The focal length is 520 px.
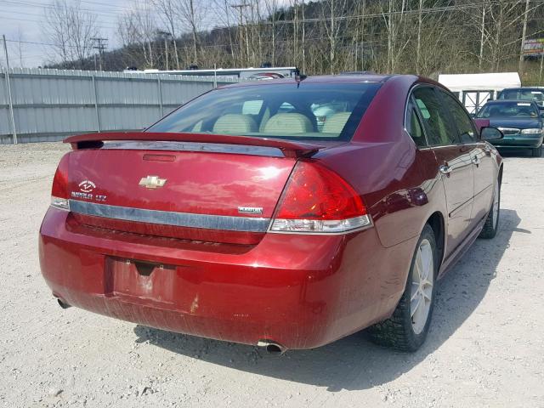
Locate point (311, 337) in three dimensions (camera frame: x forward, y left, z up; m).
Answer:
(2.24, -0.17, -0.58)

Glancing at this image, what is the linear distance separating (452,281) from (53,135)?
1673cm

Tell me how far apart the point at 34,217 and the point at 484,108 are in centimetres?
1219

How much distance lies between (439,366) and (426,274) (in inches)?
21.9

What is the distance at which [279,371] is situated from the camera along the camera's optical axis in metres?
2.77

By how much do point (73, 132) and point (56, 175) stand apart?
55.9 ft

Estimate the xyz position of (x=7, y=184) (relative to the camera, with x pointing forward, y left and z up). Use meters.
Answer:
(8.81, 4.50, 0.33)

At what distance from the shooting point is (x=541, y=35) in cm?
4200

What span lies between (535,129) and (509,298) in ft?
34.2

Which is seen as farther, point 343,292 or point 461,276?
point 461,276

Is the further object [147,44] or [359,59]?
[147,44]

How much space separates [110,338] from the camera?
10.3 ft

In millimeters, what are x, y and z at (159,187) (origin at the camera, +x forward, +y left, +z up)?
(2393, 520, 77)

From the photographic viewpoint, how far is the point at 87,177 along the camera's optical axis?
8.63 feet

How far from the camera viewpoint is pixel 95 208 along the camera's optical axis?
2.58m

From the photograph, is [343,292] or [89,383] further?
[89,383]

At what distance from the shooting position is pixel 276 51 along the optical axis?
33.3 metres

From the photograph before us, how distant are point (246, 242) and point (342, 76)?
181cm

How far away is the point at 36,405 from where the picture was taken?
8.07 ft

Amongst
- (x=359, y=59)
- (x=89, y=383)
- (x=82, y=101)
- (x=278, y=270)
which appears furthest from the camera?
(x=359, y=59)

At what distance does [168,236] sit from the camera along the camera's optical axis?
2.40 m

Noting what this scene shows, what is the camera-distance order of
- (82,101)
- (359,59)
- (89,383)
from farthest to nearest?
(359,59)
(82,101)
(89,383)

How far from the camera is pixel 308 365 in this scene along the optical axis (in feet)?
9.32
